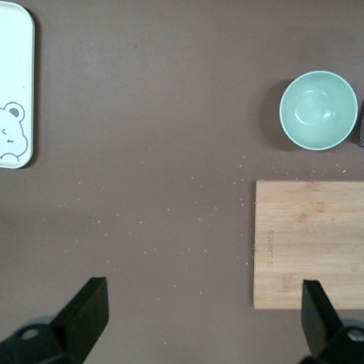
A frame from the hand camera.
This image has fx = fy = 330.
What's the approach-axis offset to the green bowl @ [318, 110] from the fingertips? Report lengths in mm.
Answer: 386 millimeters
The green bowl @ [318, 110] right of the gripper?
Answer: yep
